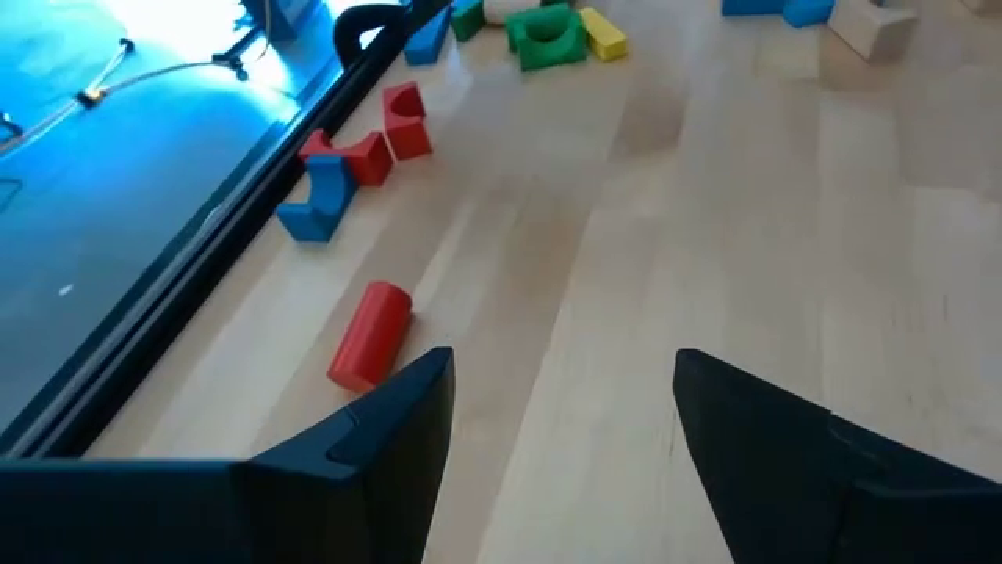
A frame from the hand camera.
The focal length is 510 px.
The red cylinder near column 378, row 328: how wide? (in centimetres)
3
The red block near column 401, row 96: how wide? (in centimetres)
3
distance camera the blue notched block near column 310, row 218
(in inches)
13
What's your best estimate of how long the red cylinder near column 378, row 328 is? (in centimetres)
6
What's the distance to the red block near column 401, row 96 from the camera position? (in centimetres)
41
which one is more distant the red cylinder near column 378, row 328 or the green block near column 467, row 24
green block
